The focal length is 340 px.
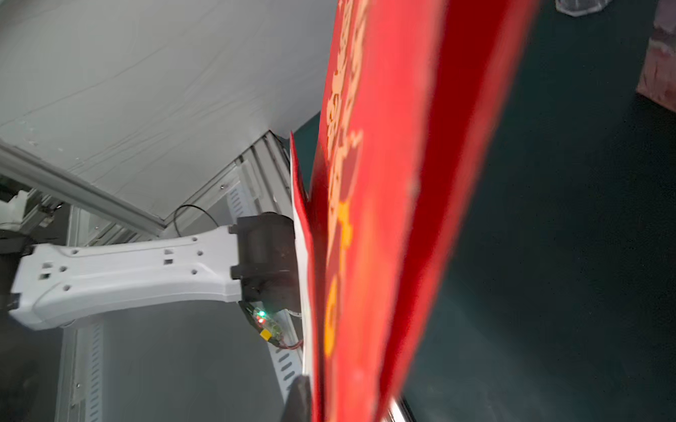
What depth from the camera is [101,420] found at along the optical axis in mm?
524

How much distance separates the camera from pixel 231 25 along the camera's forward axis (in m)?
0.482

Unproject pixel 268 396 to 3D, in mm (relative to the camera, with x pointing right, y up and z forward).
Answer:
(-89, -216, 425)

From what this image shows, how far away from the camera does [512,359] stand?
344 mm

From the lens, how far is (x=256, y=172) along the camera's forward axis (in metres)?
0.607

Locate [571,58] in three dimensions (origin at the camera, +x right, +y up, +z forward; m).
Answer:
(0.288, 0.178, 0.445)

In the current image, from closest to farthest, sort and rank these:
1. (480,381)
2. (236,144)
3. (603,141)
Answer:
1. (480,381)
2. (603,141)
3. (236,144)

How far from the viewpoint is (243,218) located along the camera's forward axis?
0.349 m

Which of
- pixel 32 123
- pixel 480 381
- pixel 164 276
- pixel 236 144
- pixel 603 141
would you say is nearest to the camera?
pixel 164 276

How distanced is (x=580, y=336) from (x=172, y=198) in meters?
0.642

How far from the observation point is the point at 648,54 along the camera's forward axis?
0.348 metres

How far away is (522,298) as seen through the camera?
0.362 meters

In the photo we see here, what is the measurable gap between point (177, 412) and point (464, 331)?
0.401 metres

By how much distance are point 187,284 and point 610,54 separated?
1.740 feet

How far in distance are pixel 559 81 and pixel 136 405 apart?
72.5cm

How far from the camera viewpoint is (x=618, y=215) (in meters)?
0.358

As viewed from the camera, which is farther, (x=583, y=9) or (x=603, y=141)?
(x=583, y=9)

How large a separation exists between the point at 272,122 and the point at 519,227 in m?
0.428

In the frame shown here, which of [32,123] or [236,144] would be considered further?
[236,144]

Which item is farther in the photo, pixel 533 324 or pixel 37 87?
pixel 37 87

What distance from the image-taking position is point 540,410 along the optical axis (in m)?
0.321

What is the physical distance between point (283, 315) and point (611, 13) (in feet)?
1.789

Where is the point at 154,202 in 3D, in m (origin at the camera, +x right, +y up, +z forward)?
(-0.358, 0.017, 0.632)
